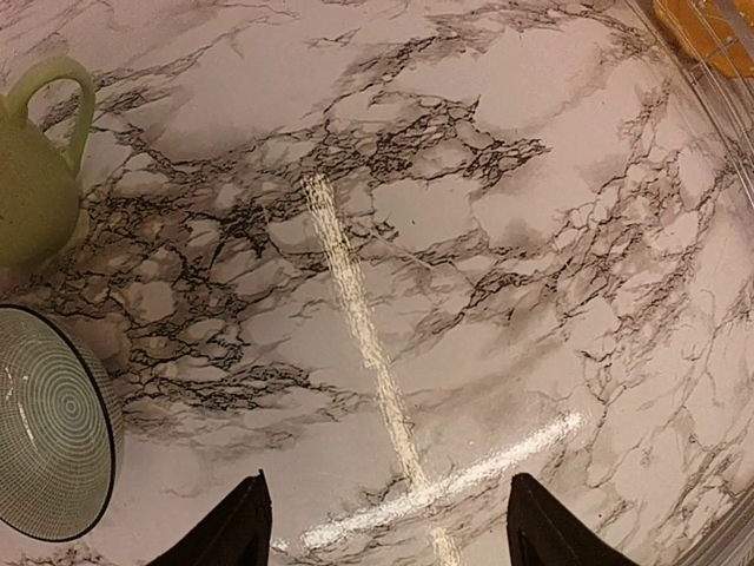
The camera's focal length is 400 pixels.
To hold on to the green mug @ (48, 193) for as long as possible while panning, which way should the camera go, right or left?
Left.
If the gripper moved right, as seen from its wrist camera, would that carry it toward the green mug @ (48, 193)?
No.
